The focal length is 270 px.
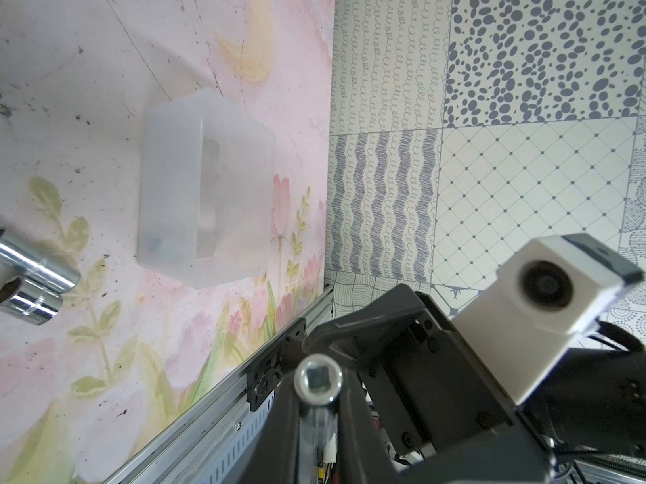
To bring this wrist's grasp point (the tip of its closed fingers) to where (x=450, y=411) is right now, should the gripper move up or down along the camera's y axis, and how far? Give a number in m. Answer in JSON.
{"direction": "down", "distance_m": 0.036}

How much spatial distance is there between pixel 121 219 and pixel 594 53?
0.834 m

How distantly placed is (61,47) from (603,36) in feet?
2.750

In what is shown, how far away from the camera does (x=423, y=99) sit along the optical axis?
653 mm

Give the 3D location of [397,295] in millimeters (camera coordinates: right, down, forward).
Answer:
(46, 30, 169)

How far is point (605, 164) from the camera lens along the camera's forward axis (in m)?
0.550

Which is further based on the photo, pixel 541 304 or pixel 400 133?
pixel 400 133

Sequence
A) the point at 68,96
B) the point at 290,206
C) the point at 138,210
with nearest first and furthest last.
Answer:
1. the point at 68,96
2. the point at 138,210
3. the point at 290,206

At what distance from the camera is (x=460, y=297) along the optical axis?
676 millimetres

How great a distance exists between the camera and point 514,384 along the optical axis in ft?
0.455

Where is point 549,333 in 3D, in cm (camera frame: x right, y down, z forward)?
(10.4, 3.9, 12.8)

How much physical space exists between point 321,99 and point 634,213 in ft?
2.164

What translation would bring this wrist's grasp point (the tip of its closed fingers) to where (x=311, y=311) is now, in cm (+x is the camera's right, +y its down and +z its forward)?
(-2.6, 10.5, 54.8)

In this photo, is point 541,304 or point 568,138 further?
point 568,138

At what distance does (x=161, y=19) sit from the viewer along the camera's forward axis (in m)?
0.233

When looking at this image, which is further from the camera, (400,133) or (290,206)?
(400,133)

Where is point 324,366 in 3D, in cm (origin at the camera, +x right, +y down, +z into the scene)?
(0.0, 3.7, 8.7)

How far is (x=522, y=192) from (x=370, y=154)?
35.2 cm

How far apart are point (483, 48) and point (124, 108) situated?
710 millimetres

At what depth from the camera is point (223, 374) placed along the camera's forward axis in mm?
357

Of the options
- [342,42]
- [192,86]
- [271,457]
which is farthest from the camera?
[342,42]

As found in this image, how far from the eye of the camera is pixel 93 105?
19.0 centimetres

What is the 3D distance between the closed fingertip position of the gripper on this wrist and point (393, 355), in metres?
0.097

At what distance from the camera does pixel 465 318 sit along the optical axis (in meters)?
0.159

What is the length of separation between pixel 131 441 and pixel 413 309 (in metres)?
0.273

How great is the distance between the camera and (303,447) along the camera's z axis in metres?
0.083

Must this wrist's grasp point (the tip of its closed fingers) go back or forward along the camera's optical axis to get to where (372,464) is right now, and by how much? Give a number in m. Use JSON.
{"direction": "back", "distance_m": 0.036}
